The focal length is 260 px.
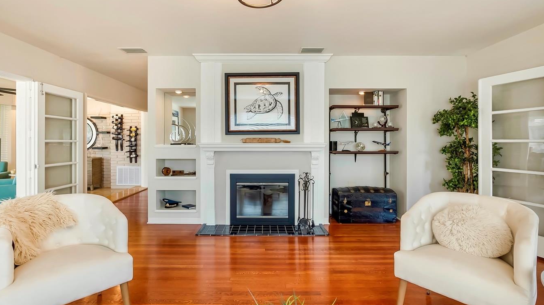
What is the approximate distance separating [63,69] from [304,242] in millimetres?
4055

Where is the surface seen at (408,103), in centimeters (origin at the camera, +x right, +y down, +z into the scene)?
(194, -70, 374)

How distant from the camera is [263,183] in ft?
11.9

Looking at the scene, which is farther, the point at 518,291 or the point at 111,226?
the point at 111,226

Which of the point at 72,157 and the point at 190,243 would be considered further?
the point at 72,157

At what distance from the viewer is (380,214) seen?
3781 mm

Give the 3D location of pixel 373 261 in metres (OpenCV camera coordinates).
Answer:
(0.99, 1.07, 2.56)

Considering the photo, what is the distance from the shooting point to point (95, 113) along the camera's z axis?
22.8ft

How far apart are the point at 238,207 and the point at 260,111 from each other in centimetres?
139

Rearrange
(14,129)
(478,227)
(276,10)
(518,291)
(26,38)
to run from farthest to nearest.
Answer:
(14,129), (26,38), (276,10), (478,227), (518,291)

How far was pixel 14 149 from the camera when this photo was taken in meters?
5.65

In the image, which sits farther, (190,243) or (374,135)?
(374,135)

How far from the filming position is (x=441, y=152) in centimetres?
358

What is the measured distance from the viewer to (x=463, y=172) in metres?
3.37

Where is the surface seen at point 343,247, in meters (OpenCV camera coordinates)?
(0.78, 1.06, 2.88)

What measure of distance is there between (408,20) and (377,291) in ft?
8.30

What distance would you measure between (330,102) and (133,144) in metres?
5.34

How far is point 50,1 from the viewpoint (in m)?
2.19

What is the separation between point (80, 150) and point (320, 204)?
12.0ft

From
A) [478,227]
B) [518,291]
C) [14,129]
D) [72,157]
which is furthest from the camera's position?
[14,129]

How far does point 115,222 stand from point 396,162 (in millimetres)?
3766

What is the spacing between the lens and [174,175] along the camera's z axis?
3894 mm

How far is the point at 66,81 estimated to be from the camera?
368 centimetres
